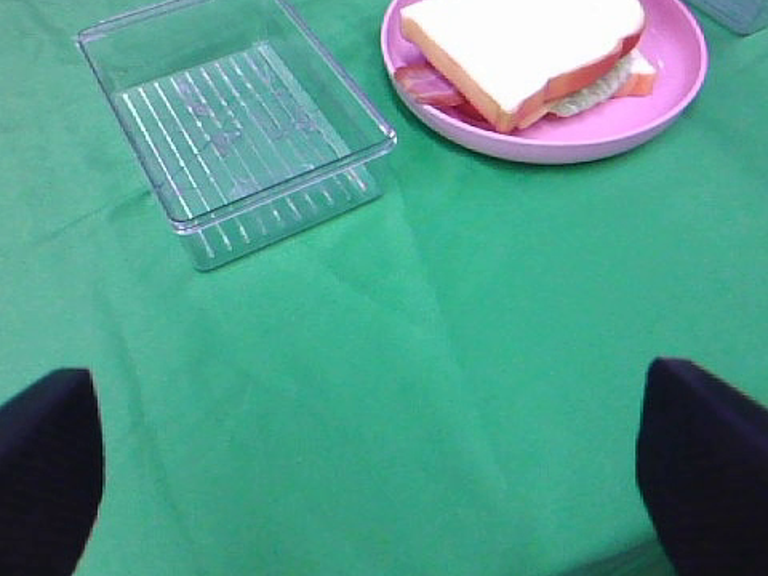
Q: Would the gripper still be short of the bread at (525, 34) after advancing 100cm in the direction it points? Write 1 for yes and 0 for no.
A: 0
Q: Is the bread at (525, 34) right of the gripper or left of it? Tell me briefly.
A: Right, judging by the image.
